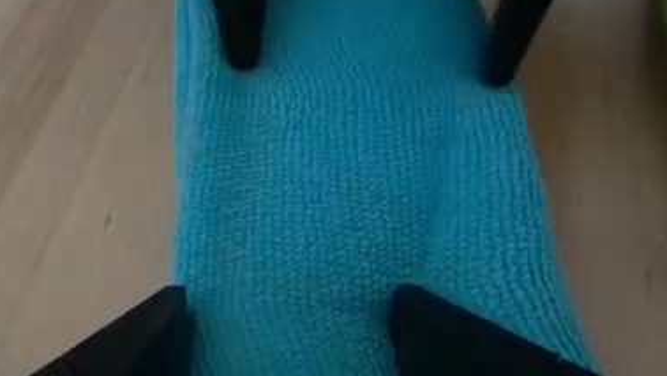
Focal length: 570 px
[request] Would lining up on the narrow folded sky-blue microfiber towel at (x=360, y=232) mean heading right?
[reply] yes
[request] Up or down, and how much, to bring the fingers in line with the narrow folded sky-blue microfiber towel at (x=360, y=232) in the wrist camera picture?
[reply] up by 0.5 in
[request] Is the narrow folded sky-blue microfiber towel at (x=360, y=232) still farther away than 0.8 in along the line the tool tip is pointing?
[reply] no
